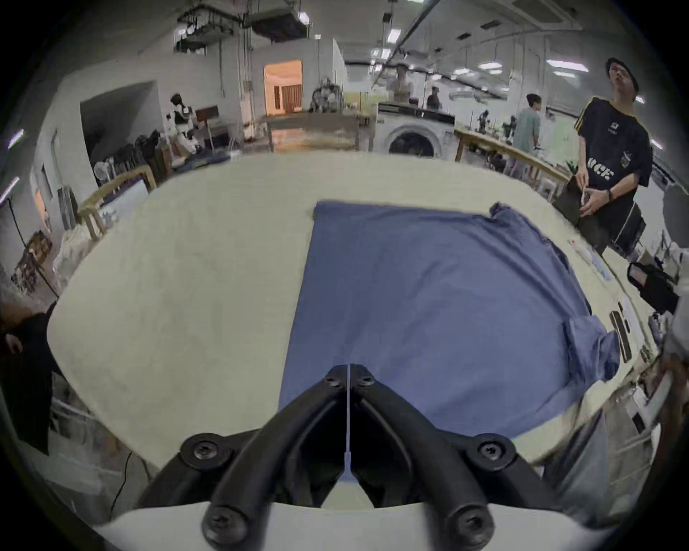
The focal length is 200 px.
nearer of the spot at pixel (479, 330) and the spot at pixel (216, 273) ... the spot at pixel (479, 330)
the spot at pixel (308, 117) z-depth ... 117.5 cm
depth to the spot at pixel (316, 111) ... 126.9 cm
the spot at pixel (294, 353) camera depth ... 21.7 cm
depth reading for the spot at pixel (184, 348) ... 19.8 cm
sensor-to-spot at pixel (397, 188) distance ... 53.1 cm
